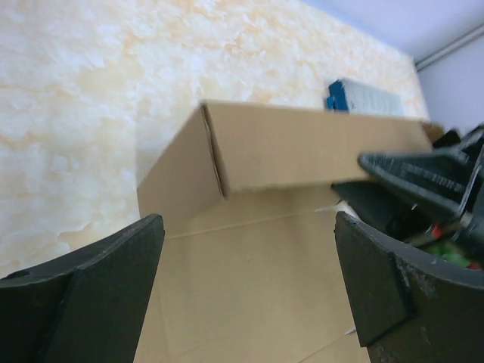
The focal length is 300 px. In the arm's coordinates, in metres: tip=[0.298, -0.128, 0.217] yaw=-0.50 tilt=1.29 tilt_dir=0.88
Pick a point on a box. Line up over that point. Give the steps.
Box: at (249, 286)
Spot straight below the gripper: (143, 257)
Error right in the picture ~ 0.131 m
Error up in the picture ~ -0.027 m
Picture right, in the arm's axes = (cos(yaw), sin(yaw)) = (cos(-0.50), sin(-0.50)) = (0.878, -0.479)
Picture up, in the arm's axes = (-sin(yaw), cos(yaw)) = (0.479, 0.878)
Move = error right * picture right + error up * picture up = 0.131 * (0.878, -0.479) + (-0.027) * (0.479, 0.878) = (0.102, -0.086) m
Target = tip + move = (0.298, -0.128) + (0.102, -0.086) = (0.400, -0.214) m
Distance to move = sqrt(0.102**2 + (-0.086)**2) = 0.133 m
Lined up before the move (within 0.02 m)? 0.133 >= 0.02, so no
